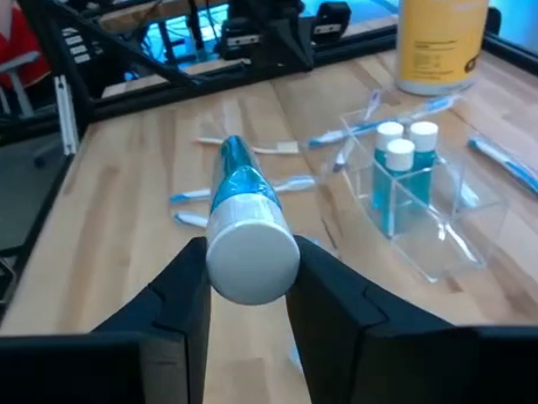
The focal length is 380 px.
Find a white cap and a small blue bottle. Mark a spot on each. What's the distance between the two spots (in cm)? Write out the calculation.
White cap: at (251, 251), depth ≈ 8.8 cm
Small blue bottle: at (400, 148), depth ≈ 33.2 cm
Gap across the image ≈ 16.2 cm
Depth gap = 33.2 − 8.8 = 24.4 cm
Total distance = √(gap across the image² + depth gap²) = √(16.2² + 24.4²) = 29.3 cm
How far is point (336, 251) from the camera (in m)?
0.38
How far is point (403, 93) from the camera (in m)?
0.58
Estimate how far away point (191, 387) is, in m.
0.07
